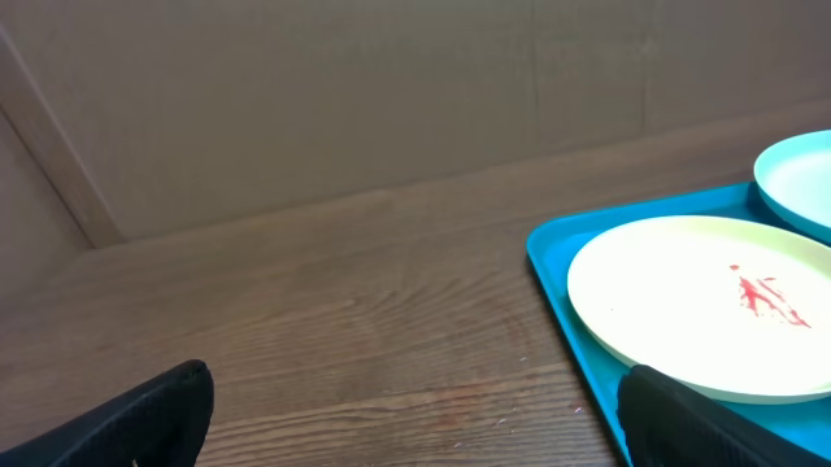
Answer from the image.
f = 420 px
Projected onto the approach axis, the distance from the fingertips to the tray near column 797, row 422 comes to 9 cm.
In the plane perpendicular to the gripper's axis, the tool must move to align with the tray near column 797, row 422 by 20 cm right and 12 cm down.
From the hand's current position, the smeared yellow plate near column 699, row 289 is to the right.
